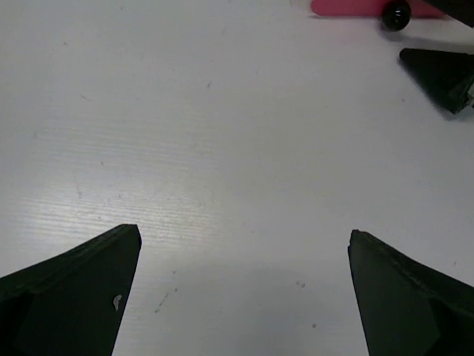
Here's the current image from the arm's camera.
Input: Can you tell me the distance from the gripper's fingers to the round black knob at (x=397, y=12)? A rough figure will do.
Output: The fingertips are 35 cm from the round black knob at (x=397, y=12).
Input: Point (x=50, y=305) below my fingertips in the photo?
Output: Yes.
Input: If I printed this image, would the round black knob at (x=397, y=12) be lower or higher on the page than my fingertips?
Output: In the image, the round black knob at (x=397, y=12) appears higher than the fingertips.
